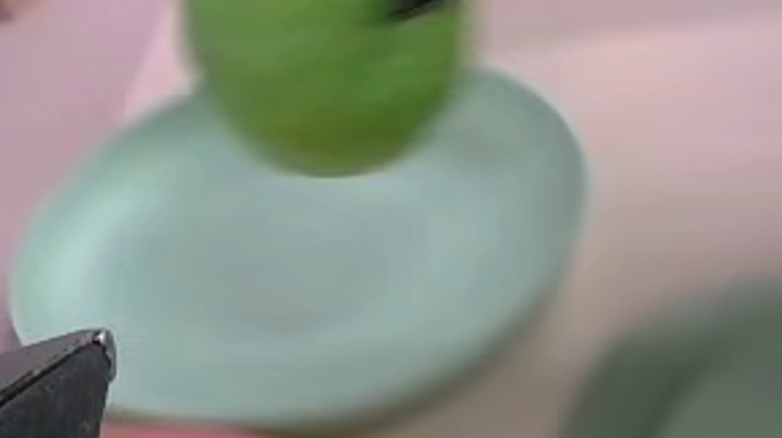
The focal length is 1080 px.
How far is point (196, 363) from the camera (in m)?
0.330
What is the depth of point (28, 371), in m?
0.085
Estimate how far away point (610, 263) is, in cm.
33.6
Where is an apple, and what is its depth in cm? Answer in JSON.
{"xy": [326, 82], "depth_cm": 22.5}
